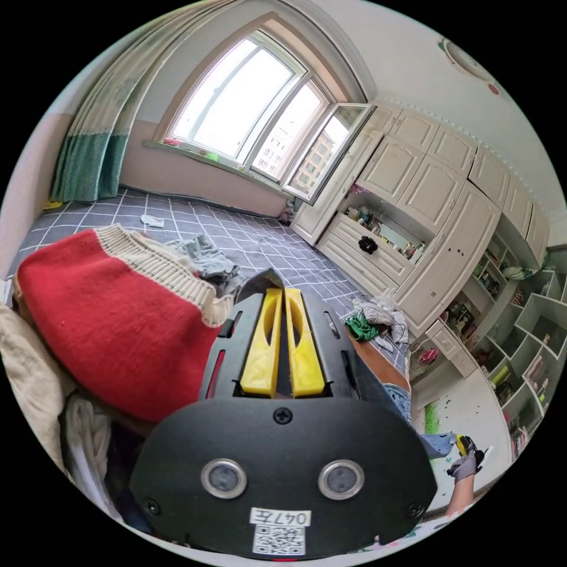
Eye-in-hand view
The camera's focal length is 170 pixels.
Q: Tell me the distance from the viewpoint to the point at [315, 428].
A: ~4.4 cm.
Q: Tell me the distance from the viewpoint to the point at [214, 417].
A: ~4.5 cm.
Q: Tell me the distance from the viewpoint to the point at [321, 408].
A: ~5.0 cm.
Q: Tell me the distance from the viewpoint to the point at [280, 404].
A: ~5.2 cm.
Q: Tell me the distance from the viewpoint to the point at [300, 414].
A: ~4.9 cm.
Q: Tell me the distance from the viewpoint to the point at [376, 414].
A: ~4.5 cm.
